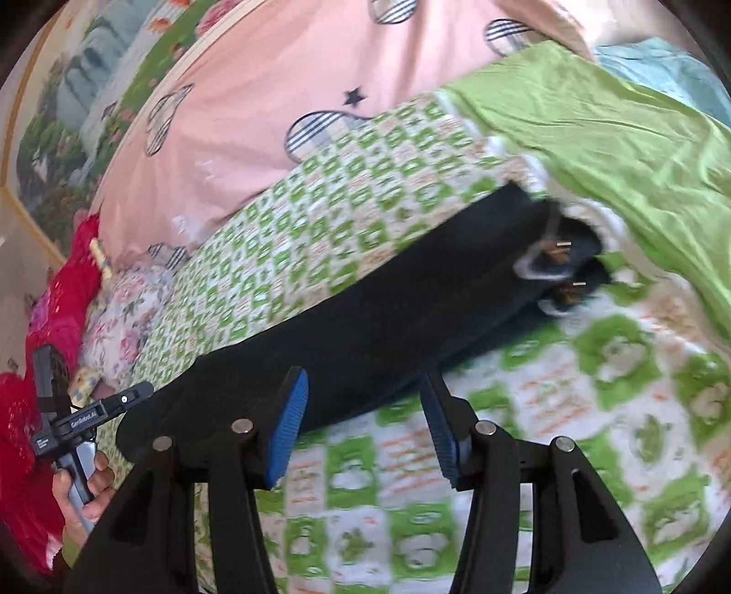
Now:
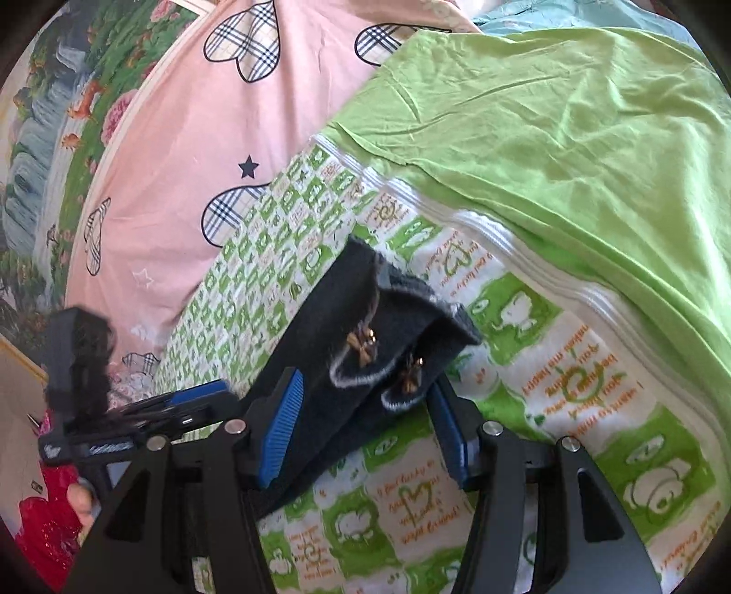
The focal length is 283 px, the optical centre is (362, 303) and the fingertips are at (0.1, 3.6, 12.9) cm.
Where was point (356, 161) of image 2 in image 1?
[475, 127]
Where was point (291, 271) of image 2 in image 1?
[398, 197]
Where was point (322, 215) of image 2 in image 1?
[436, 160]
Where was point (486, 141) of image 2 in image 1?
[606, 159]
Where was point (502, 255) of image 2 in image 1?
[618, 239]
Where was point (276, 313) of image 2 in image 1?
[373, 230]
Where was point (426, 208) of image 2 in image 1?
[552, 186]
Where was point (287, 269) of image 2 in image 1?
[391, 195]
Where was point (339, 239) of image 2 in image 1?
[464, 184]
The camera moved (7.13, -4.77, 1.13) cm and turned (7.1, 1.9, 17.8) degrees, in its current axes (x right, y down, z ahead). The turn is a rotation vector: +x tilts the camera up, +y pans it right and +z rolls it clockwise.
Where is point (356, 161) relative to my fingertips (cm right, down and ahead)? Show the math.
Same point in image 1: (475, 127)
Lens distortion: too large to triangulate
Estimated depth ≈ 29.8 cm
Right of the camera ≈ -0.7 cm
Down from the camera ≈ -16.5 cm
Offset = (right, down, depth) - fingertips = (-0.7, -16.5, 29.8) - (0.1, 3.6, 12.9) = (-0.8, -20.1, 16.9) cm
Is that point where the fingertips would close? no
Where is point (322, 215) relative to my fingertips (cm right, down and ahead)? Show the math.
Same point in image 1: (436, 160)
Lens distortion: too large to triangulate
Estimated depth ≈ 30.1 cm
Right of the camera ≈ -4.5 cm
Down from the camera ≈ -9.7 cm
Offset = (right, down, depth) - fingertips = (-4.5, -9.7, 30.1) - (0.1, 3.6, 12.9) = (-4.6, -13.3, 17.2) cm
Is that point where the fingertips would close? no
